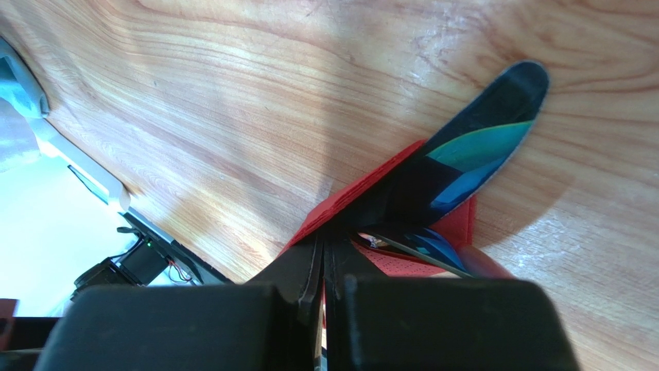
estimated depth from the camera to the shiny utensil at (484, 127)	3.1 inches
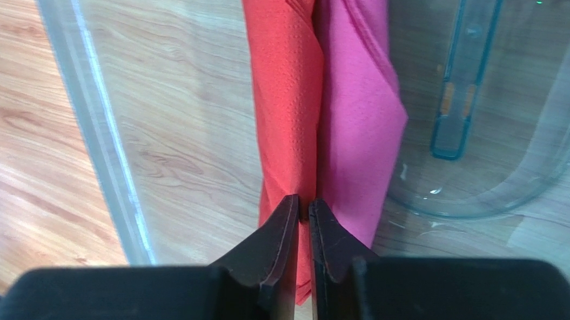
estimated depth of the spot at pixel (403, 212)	7.1 inches
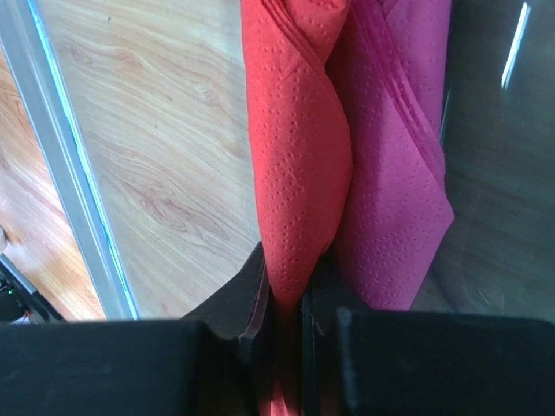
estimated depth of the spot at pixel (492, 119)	3.9 inches
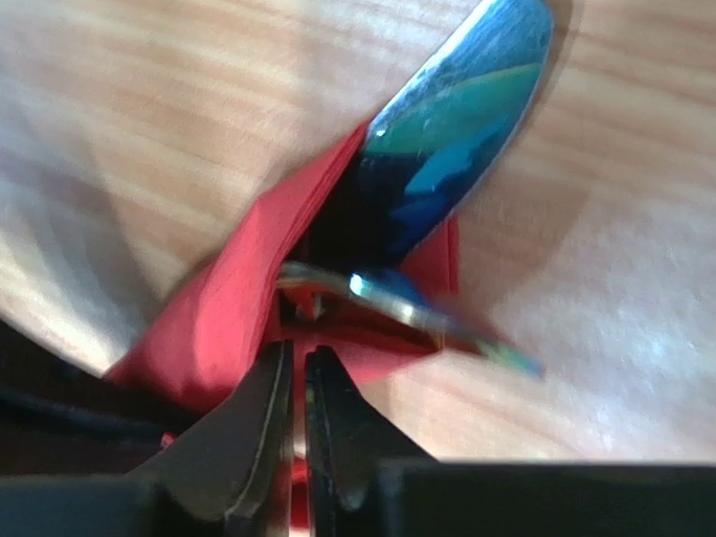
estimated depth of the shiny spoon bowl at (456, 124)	4.0 inches
